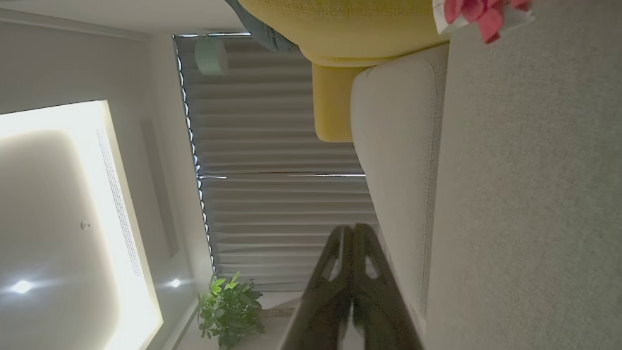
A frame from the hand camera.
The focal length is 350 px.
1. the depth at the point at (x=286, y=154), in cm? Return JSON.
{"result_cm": 400}
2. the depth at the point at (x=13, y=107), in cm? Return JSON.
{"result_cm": 228}
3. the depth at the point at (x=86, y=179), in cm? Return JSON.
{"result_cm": 282}
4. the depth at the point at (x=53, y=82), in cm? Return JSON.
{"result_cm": 260}
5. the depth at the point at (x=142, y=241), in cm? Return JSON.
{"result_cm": 347}
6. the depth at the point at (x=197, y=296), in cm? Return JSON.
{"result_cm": 453}
